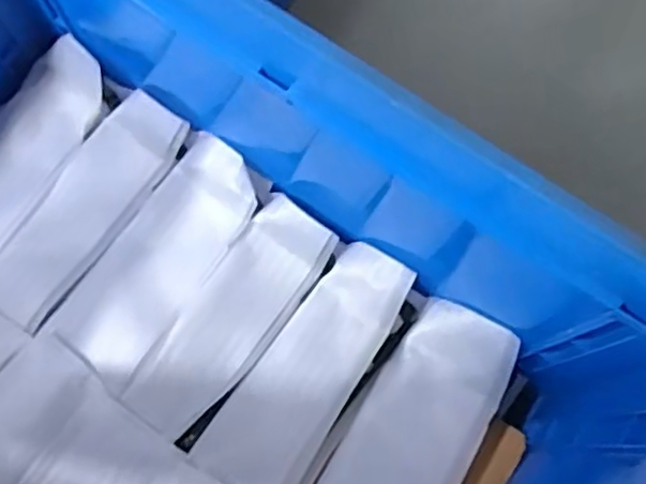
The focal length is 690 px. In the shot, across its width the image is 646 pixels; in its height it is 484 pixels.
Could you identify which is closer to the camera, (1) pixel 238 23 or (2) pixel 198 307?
(1) pixel 238 23

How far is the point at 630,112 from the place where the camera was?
6.142 feet

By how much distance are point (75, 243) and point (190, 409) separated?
0.184m

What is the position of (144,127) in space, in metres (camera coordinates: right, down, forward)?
(-0.162, -0.104, 0.631)

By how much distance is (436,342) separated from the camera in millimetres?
583

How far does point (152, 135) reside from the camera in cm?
62.9

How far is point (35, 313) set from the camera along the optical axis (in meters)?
0.611

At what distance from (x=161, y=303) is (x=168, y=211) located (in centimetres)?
8.2

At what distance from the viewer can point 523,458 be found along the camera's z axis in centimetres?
58.1

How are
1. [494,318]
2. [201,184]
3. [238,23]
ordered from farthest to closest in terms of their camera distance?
[201,184], [494,318], [238,23]

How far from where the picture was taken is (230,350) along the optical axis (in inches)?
23.49

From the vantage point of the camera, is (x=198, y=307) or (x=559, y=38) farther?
(x=559, y=38)

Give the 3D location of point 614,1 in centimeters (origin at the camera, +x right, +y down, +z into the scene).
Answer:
(74.1, -61.2, 174.3)

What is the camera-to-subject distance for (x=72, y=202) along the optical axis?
63.9cm

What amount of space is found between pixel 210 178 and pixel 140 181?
6.8 cm

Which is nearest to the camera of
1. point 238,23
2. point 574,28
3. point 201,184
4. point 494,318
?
point 238,23

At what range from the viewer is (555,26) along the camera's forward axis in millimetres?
1829

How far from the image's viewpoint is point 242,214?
0.611 metres

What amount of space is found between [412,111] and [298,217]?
271 mm

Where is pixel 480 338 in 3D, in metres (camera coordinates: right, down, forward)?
(0.129, 0.080, 0.565)

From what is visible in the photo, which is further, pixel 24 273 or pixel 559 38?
pixel 559 38

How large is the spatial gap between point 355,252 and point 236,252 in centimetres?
10.5

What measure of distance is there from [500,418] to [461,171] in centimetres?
32.1
